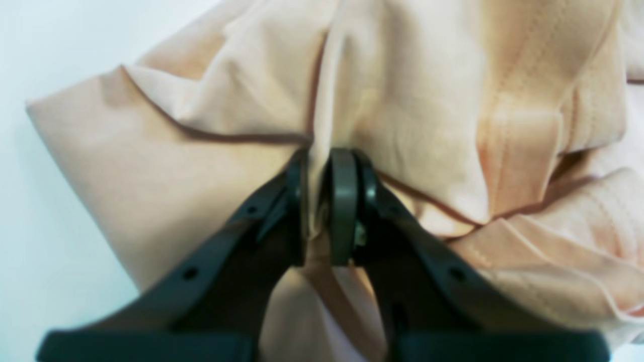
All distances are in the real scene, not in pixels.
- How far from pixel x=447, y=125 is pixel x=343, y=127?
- approx. 3.9 cm
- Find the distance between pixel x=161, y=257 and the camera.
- approx. 12.5 cm
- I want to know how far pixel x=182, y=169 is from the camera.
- approx. 12.1 cm
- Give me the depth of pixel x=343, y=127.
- approx. 11.2 cm
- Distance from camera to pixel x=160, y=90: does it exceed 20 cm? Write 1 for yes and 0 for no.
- 0
